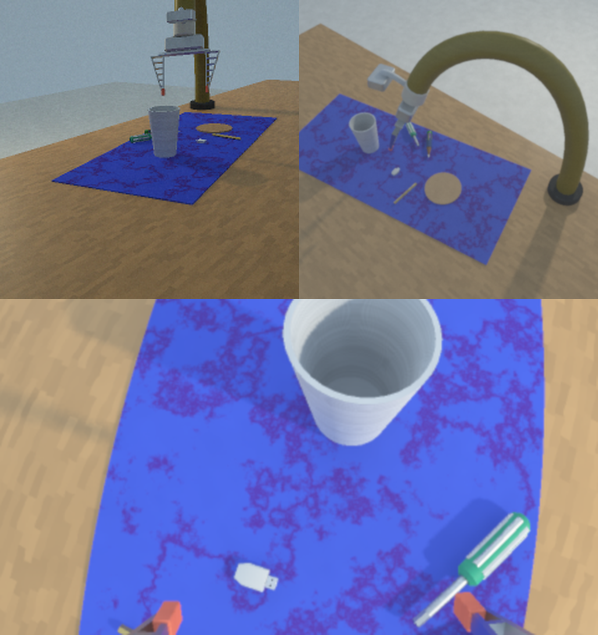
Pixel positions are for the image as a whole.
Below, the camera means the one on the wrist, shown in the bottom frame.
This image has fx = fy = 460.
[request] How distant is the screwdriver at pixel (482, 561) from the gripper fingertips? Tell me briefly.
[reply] My estimate: 5.8 inches.
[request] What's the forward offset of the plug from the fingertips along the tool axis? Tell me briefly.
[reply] Estimated 4.5 inches.
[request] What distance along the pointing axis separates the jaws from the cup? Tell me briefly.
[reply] Still 5.1 inches.
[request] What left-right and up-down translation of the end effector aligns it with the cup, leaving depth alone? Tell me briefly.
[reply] 1.3 inches to the right and 4.3 inches up, roughly.
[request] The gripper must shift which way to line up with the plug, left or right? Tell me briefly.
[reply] Left, as far as I can tell.
